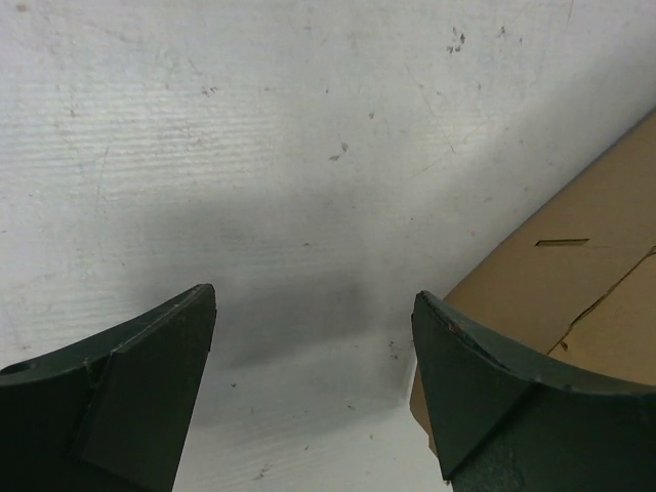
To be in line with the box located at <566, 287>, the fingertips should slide 4 inches right.
